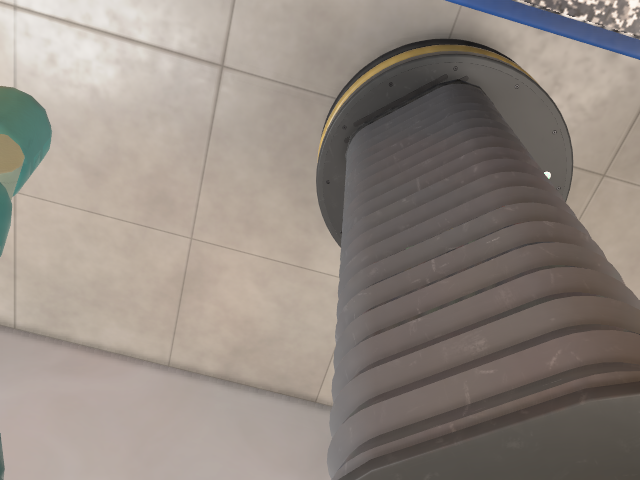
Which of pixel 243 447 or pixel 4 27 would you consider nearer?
pixel 4 27

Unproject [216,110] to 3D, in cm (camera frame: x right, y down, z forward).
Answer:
(-26.1, -32.7, 142.4)

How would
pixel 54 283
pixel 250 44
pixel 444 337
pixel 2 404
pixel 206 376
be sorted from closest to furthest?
1. pixel 444 337
2. pixel 250 44
3. pixel 2 404
4. pixel 54 283
5. pixel 206 376

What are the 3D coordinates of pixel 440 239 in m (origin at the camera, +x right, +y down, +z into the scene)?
(0.136, -0.001, 0.638)

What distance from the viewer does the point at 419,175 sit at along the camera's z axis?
0.828m

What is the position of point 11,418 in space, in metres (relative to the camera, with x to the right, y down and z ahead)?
(-0.842, 0.487, 1.540)

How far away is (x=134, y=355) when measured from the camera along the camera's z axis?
1837mm

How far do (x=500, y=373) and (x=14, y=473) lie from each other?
1416mm

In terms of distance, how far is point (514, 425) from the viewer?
0.383 metres

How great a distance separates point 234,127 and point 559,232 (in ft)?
3.366

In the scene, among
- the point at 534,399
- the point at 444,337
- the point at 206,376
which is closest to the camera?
the point at 534,399

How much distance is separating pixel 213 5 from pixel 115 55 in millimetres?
277

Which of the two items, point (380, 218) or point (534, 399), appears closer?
point (534, 399)

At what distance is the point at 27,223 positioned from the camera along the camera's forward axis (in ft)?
5.314

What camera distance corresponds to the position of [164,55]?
4.482 feet

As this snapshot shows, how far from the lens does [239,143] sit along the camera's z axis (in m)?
1.463

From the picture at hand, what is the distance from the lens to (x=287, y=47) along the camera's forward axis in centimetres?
133.9

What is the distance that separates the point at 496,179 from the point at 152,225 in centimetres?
113.9

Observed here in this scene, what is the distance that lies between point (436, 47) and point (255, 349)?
42.28 inches

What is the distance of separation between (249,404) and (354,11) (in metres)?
1.207

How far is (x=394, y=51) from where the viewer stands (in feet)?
4.055

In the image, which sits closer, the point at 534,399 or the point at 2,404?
the point at 534,399

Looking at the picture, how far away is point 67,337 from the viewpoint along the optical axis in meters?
1.818
